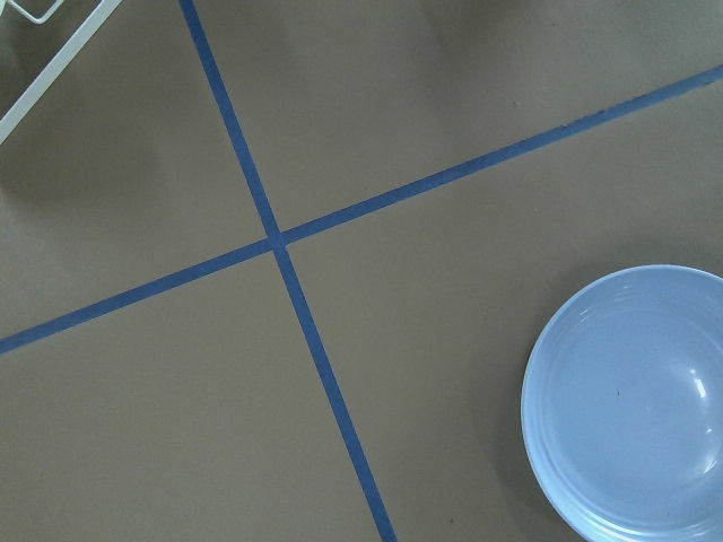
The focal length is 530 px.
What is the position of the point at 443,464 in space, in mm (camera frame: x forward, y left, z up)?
(375, -58, -136)

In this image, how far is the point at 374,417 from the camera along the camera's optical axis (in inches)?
14.78

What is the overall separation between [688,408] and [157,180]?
1.376 feet

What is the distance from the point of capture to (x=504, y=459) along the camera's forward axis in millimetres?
377

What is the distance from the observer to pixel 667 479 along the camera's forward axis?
37.4 cm

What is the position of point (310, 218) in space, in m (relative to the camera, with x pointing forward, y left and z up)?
(0.384, 0.038, 0.041)

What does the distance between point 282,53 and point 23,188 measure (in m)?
0.215

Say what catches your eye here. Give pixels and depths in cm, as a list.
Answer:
- light-blue plate (633, 408): 37.7 cm

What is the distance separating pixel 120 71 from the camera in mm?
390

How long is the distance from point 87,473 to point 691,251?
46.8 centimetres

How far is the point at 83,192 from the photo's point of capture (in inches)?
15.08

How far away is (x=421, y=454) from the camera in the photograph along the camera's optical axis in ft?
1.229

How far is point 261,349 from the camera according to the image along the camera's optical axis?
0.377 metres

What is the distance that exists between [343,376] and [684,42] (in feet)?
1.188

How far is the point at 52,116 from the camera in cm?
38.6
